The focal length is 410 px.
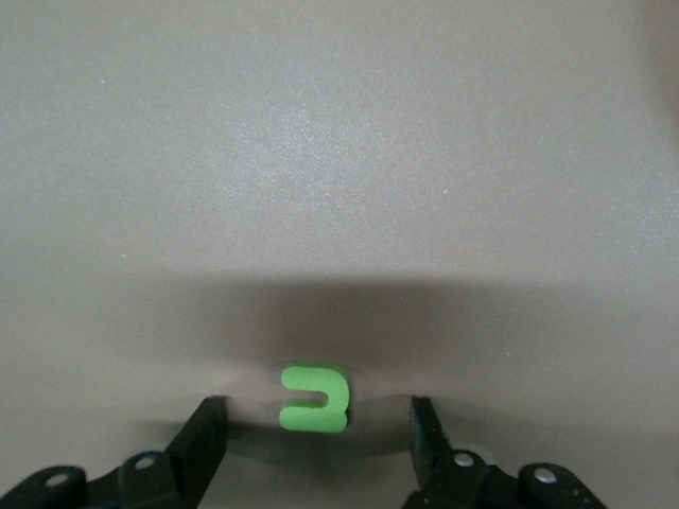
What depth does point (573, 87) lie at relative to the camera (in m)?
0.145

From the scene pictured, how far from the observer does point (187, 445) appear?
12.1 cm

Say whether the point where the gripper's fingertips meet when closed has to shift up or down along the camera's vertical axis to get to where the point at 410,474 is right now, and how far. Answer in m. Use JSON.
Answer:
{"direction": "down", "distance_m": 0.018}

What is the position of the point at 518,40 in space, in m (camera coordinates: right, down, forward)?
(0.062, -0.077, 0.144)

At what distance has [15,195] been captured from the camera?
148 mm

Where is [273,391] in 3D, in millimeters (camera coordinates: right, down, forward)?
(-26, 49, 151)

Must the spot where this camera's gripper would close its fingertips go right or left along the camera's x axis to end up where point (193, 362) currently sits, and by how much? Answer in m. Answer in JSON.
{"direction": "left", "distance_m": 0.045}

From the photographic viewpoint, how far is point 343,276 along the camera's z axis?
149 mm

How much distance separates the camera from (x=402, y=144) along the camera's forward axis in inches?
5.76

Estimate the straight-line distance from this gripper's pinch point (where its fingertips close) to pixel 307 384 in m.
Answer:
0.027

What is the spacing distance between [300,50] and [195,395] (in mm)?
130

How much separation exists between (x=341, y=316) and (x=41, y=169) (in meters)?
0.121

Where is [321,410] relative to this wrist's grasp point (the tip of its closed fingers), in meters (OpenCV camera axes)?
(0.003, -0.009, -0.019)

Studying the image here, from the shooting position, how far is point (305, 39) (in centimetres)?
14.4

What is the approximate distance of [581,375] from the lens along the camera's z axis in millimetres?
151

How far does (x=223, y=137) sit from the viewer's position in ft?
0.480

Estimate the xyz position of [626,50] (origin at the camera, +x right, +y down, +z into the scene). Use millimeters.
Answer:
(100, -74, 144)

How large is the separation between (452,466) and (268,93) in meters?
0.132

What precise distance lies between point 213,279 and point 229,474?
0.241ft

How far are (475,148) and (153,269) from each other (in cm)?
12.4

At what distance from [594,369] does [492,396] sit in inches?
1.53

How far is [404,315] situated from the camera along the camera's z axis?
15.0 centimetres
